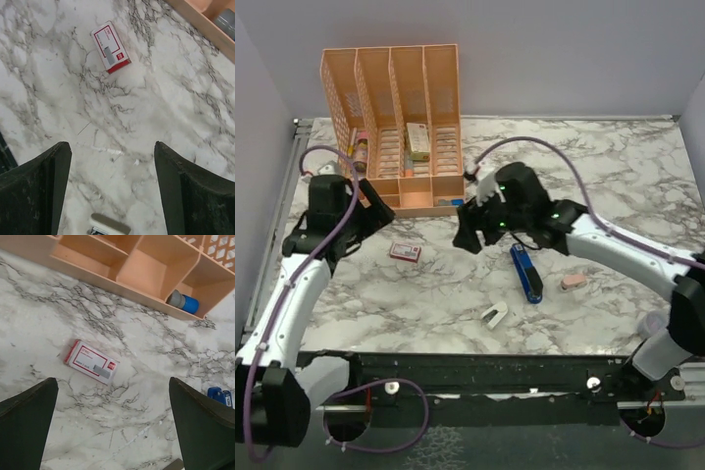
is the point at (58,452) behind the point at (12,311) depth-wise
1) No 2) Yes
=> 2) Yes
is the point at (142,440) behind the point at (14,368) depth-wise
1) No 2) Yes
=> 2) Yes
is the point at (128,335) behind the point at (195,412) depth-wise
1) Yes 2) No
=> 1) Yes
